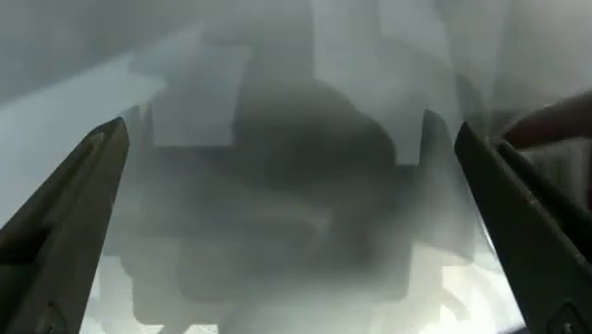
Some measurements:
The spot at (516, 94) and the spot at (558, 256): which is further from the camera?
[a] the spot at (558, 256) [b] the spot at (516, 94)
-> [b]
Depth check: is the spot at (448, 261) in front of the spot at (59, 322) from the camera's point of view?
[a] Yes [b] No
-> [b]
What's the camera depth reading for the spot at (505, 107)?
[a] 22.6 cm [b] 15.7 cm [c] 10.9 cm
-> [b]
